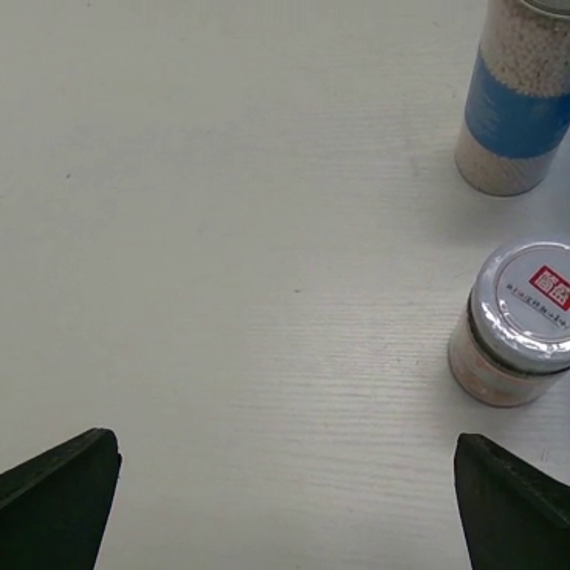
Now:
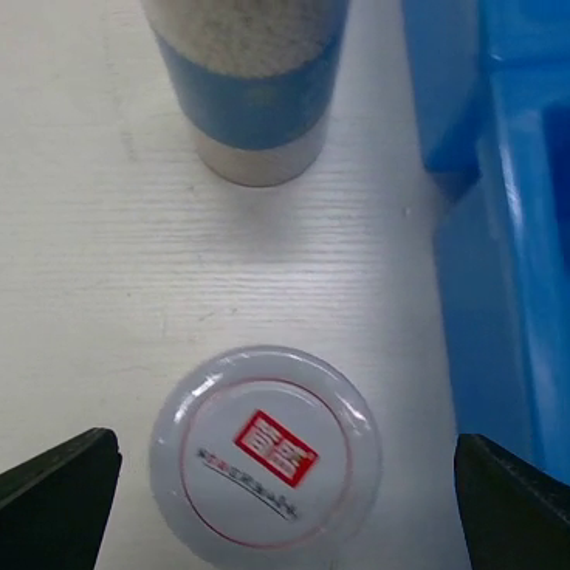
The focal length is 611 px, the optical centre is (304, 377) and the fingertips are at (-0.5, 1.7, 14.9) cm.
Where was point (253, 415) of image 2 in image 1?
[541, 267]
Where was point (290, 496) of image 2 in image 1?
[563, 315]
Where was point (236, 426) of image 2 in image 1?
[531, 273]
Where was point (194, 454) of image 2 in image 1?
[505, 287]
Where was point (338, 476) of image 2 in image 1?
out of view
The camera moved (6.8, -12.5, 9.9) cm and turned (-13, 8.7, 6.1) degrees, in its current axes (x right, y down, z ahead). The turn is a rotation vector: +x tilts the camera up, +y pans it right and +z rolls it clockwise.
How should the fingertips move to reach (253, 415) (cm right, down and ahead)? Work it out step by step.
In image 1: (541, 267)
Lens distortion: small
With the camera's turn undone = (541, 267) rotated by (13, -8.7, -6.1) degrees = (432, 103)
Shift in y = 103 - 415 = -312 px
Pixels from centre = 103 - 377 = -274 px
Depth = (focal length · move down - pixels from centre · move ahead) / shift = (611 · (-12.5) - (-274) · 9.9) / (-312) = (-7637.5 - (-2712.6)) / (-312) = -4924.9 / (-312) = 15.8 cm
Right of the camera = (x - centre x) · depth / focal length = (253 - 304) · 15.8 / 611 = -1.3 cm
Down from the camera = (y - centre y) · depth / focal length = (415 - 377) · 15.8 / 611 = 1.0 cm
From the fingertips = (right, down, depth) - fingertips = (-1.3, 1.0, 15.8) - (-0.5, 1.7, 14.9) = (-0.8, -0.7, 0.9) cm
Would closing now pinch that exact spot? maybe
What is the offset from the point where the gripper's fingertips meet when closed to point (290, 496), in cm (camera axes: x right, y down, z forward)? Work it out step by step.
In image 1: (563, 315)
Lens distortion: small
With the camera's turn undone = (563, 315) rotated by (13, -8.7, -6.1) degrees = (455, 153)
Shift in y = 153 - 496 = -343 px
Pixels from centre = 153 - 377 = -224 px
Depth = (focal length · move down - pixels from centre · move ahead) / shift = (611 · (-12.5) - (-224) · 9.9) / (-343) = (-7637.5 - (-2217.6)) / (-343) = -5419.9 / (-343) = 15.8 cm
Right of the camera = (x - centre x) · depth / focal length = (290 - 304) · 15.8 / 611 = -0.4 cm
Down from the camera = (y - centre y) · depth / focal length = (496 - 377) · 15.8 / 611 = 3.1 cm
From the fingertips = (right, down, depth) - fingertips = (-0.4, 3.1, 15.8) - (-0.5, 1.7, 14.9) = (0.1, 1.4, 0.9) cm
Would closing now pinch that exact spot? maybe
